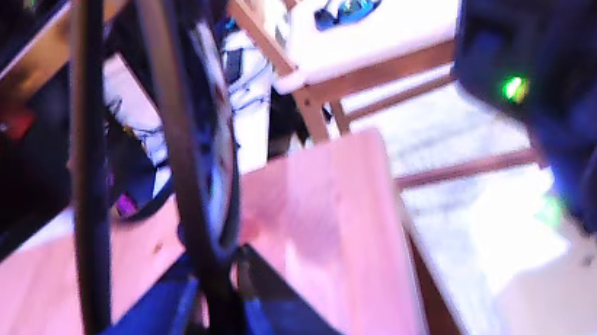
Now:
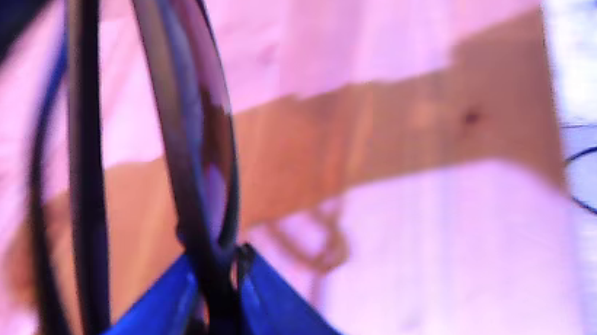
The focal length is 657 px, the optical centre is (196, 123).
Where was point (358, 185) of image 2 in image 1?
out of view
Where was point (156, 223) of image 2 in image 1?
out of view
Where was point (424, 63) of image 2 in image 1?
out of view
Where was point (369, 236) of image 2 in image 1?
out of view
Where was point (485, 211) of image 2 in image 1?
out of view
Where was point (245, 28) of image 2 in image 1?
out of view
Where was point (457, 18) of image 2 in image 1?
out of view
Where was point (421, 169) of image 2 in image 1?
out of view
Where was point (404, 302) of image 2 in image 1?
out of view
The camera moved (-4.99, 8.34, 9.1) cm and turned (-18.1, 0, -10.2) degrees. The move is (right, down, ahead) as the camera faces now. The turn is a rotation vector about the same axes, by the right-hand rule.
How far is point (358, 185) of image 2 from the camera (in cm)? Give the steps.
Same point in image 1: out of view, so can't triangulate
Estimated depth ≈ 28.7 cm
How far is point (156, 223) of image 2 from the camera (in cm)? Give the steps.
Same point in image 1: out of view, so can't triangulate
Estimated depth ≈ 31.6 cm
